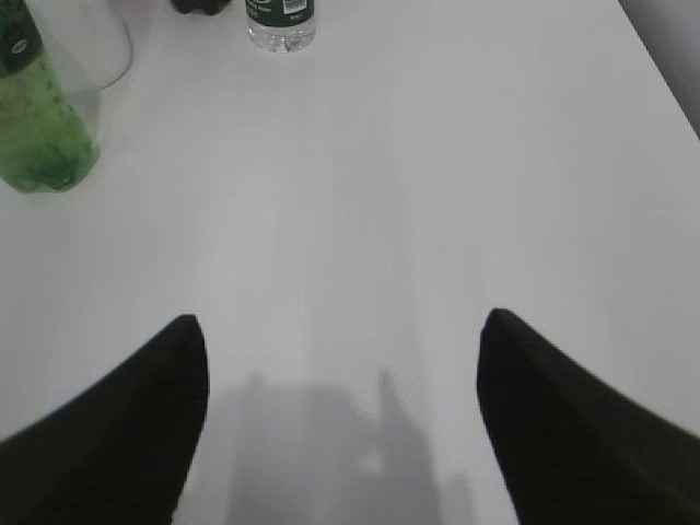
[INFO] the point at column 366, row 293 observed depth: 0.31 meters
[INFO] sensor-to-point at column 541, row 135 distance: 0.39 meters
[INFO] the point at column 508, row 119 z distance from camera: 0.40 meters
[INFO] closer one (the point at column 186, row 469, the point at column 608, row 469): the point at column 608, row 469
[INFO] Euclidean the point at column 366, row 293–the point at column 541, row 135: 0.19 meters
[INFO] the point at column 71, row 249 distance to camera: 0.32 meters
[INFO] d(the point at column 186, row 469, the point at column 71, row 249): 0.25 meters
[INFO] the point at column 599, row 35 distance from viewpoint: 0.47 meters
